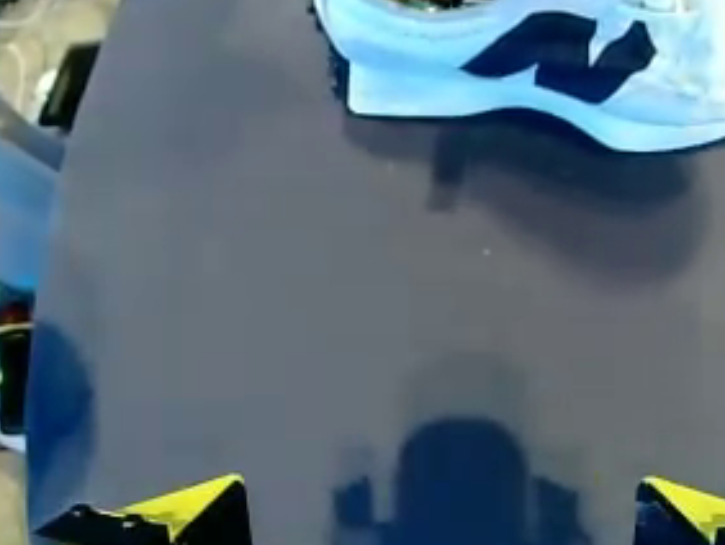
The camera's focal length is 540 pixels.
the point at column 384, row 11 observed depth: 24 centimeters.
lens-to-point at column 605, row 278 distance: 27 centimeters.
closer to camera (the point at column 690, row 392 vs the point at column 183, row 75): The point at column 690, row 392.
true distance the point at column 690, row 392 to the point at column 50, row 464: 40 centimeters.
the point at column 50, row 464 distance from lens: 31 centimeters.
